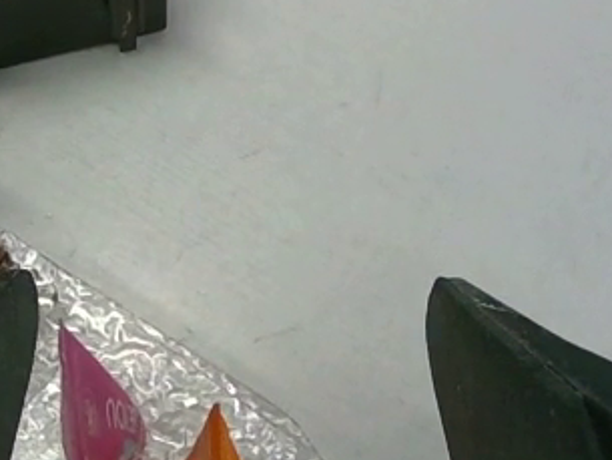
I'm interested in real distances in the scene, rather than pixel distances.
The distance separating point x=275, y=113 and point x=237, y=11 is roughly 7.0 cm.
From the lens, point x=275, y=412 is about 38.2 cm away.
The direct distance between point x=552, y=262 and point x=430, y=31 works out to 15.3 cm.
Comparing point x=275, y=113 and point x=562, y=438, the smaller distance from the camera belongs to point x=562, y=438.
Measured from the camera, point x=237, y=11 is 45.8 cm away.
Out of point x=430, y=31 and point x=11, y=127, closest to the camera is point x=11, y=127.
